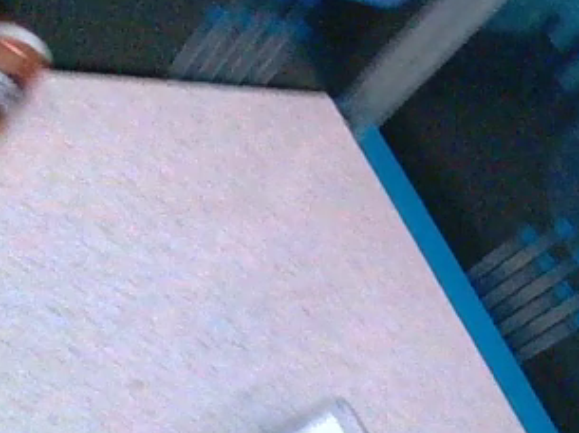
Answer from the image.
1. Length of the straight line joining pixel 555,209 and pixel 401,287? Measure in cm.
Straight-line distance, pixel 555,209 to pixel 401,287: 19.0 cm.
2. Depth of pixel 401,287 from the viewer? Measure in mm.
The estimated depth of pixel 401,287 from the camera is 760 mm.
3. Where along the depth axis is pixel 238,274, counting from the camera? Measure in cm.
Relative to the camera, pixel 238,274 sits at a depth of 64.0 cm.
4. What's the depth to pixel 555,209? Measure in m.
Pixel 555,209 lies at roughly 0.775 m from the camera.
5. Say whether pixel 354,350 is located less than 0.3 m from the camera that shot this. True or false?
false
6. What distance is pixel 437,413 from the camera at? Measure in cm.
The z-distance from the camera to pixel 437,413 is 68.0 cm.
